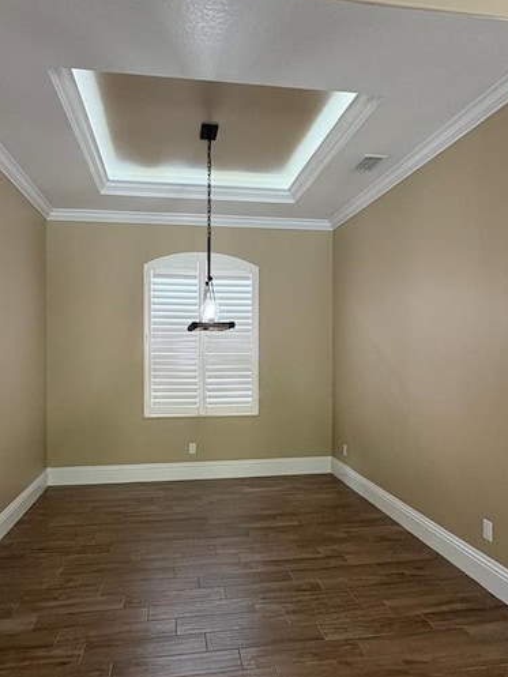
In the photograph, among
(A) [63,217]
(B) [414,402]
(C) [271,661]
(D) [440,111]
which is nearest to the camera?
(C) [271,661]

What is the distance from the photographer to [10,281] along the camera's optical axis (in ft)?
13.3

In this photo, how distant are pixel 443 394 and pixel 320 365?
2.44 metres

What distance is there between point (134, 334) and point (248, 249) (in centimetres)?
161

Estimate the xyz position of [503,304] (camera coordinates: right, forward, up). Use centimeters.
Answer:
(144, 298, 19)

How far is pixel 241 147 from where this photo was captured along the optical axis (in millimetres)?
4297

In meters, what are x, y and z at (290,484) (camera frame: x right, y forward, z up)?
(0.39, 5.39, -1.58)

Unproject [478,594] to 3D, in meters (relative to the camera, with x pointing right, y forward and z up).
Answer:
(1.32, 2.97, -1.52)

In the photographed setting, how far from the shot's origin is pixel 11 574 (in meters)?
3.15

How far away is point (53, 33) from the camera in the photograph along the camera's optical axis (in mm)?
2364

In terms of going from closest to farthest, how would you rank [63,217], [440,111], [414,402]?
[440,111]
[414,402]
[63,217]

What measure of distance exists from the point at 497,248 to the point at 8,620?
3442 mm

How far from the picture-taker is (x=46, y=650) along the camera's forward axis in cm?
234

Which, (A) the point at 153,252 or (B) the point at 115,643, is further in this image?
(A) the point at 153,252

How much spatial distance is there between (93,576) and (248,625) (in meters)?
1.14

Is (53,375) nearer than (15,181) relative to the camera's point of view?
No

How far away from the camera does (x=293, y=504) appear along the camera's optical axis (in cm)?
467

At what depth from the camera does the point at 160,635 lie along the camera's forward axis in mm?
2484

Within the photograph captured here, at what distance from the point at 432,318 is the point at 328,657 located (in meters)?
2.37

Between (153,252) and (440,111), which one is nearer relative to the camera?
(440,111)

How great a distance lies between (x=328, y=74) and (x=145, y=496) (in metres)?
3.96

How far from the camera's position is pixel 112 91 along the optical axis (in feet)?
11.1

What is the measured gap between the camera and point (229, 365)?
5.72 meters
